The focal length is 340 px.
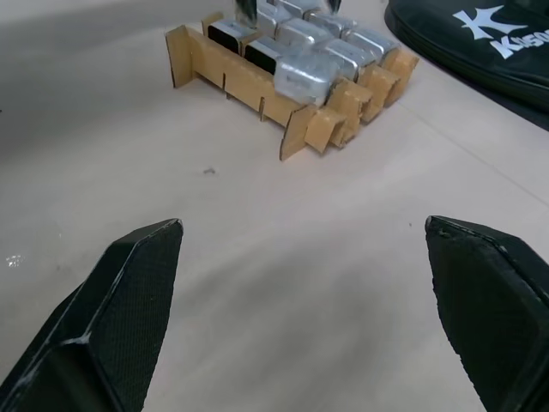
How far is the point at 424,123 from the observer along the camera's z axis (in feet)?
1.078

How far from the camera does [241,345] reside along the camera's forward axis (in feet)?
0.586

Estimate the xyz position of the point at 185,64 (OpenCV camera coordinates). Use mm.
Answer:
(-79, -129, 317)

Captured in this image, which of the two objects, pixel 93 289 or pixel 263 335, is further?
pixel 263 335

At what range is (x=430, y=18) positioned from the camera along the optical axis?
41.3cm

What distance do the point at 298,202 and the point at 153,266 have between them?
17.7 centimetres

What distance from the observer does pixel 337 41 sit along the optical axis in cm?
30.6

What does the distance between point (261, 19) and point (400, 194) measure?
209mm

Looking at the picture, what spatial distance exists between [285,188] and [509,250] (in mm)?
193

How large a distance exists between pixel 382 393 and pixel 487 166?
23.5 cm

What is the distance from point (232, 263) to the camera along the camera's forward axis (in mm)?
208

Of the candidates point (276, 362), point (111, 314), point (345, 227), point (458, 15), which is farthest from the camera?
point (458, 15)

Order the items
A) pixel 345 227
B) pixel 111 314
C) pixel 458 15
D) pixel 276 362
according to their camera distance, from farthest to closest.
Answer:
1. pixel 458 15
2. pixel 345 227
3. pixel 276 362
4. pixel 111 314

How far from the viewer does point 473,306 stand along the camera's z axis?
7.4 cm

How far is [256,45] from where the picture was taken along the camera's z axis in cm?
29.0

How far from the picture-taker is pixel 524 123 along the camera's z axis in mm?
348

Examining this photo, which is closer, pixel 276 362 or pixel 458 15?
pixel 276 362

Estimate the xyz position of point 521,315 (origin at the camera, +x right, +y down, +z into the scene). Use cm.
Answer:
(4.6, 2.1, 6.1)

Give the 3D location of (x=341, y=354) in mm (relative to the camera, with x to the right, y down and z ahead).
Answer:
(37, 79, 174)

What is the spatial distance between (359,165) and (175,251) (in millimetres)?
216

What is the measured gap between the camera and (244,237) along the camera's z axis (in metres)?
0.222

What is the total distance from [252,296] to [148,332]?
0.124 metres

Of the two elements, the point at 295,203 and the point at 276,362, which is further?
the point at 295,203
